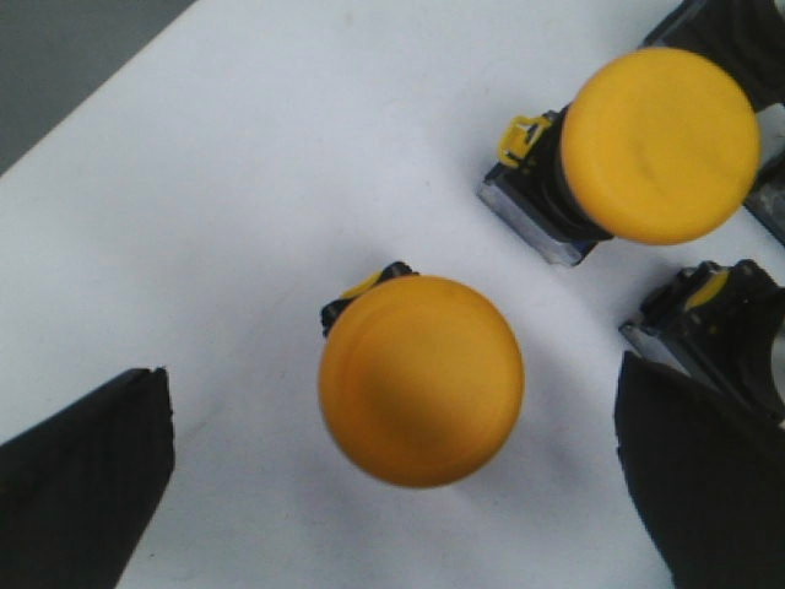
> What would you say the width of the yellow button near x=660, y=141 is?
3.8 cm.
> depth from camera for the yellow button near x=660, y=141
11.6 cm.
